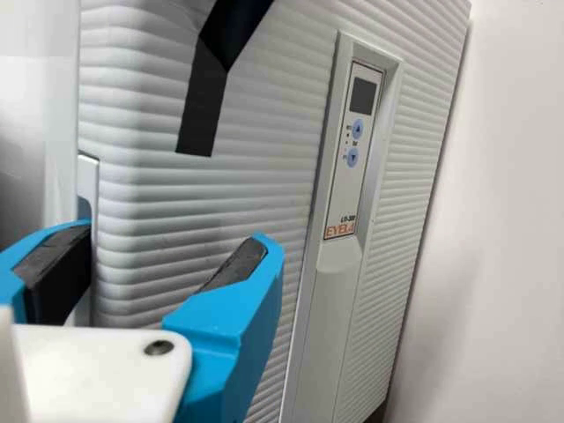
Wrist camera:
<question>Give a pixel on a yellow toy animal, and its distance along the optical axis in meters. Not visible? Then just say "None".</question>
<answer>None</answer>
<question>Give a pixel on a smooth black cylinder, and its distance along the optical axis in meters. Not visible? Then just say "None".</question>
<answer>None</answer>
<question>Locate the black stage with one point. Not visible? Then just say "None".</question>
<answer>None</answer>
